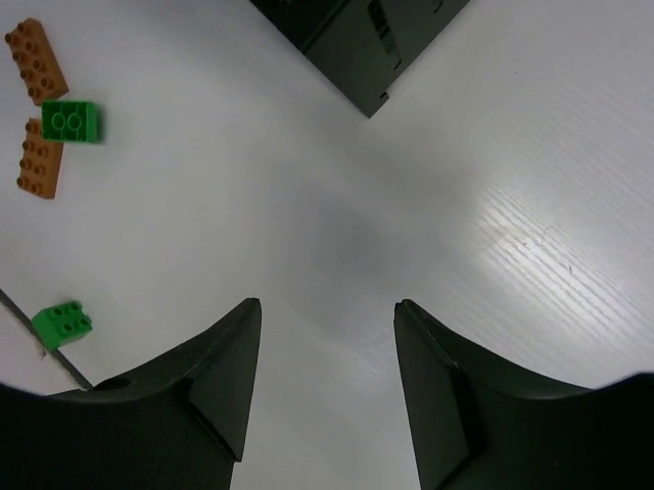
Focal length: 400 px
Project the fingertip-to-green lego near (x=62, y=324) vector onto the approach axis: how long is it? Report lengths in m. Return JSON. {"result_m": 0.094}
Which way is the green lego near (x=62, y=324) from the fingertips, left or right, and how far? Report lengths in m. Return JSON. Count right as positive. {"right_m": -0.226}
